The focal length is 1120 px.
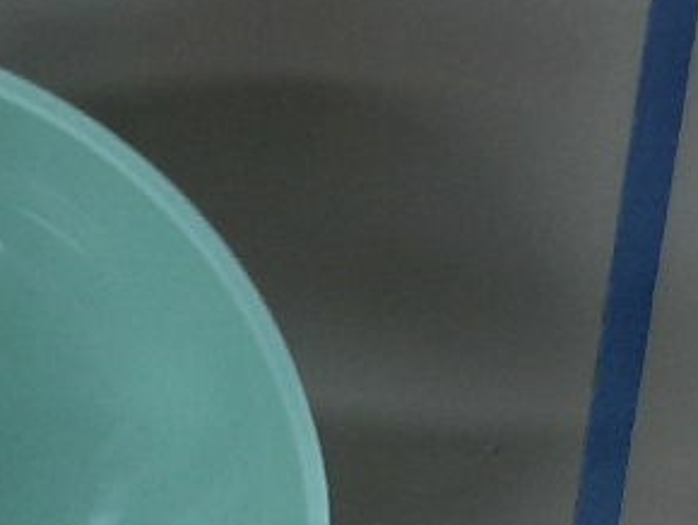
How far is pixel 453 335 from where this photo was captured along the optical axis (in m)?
0.225

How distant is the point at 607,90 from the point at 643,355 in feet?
0.176

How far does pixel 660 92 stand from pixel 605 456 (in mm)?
74

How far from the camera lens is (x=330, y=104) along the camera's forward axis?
215 mm

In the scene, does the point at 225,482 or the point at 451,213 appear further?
the point at 451,213

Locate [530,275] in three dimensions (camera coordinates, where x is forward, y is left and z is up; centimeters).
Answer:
(22.5, -3.6, -0.3)

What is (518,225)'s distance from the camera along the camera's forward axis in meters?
0.223

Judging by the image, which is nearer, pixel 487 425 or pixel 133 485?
pixel 133 485

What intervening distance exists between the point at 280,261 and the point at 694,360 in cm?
8.6

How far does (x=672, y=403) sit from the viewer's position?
233 mm

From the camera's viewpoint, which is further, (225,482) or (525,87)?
(525,87)

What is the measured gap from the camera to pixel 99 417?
0.682ft

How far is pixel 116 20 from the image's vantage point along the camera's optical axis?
208 mm

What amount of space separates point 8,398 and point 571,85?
0.123 m

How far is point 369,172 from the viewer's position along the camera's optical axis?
218 millimetres

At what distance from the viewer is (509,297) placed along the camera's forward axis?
225mm

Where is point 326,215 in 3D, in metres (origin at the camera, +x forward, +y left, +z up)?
(0.218, 0.005, 0.009)

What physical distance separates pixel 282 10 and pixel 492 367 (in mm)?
81

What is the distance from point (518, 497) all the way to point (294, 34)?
0.104 m

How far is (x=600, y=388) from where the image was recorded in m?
0.231

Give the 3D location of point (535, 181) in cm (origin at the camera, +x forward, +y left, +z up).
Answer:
(22.2, -3.6, 1.6)
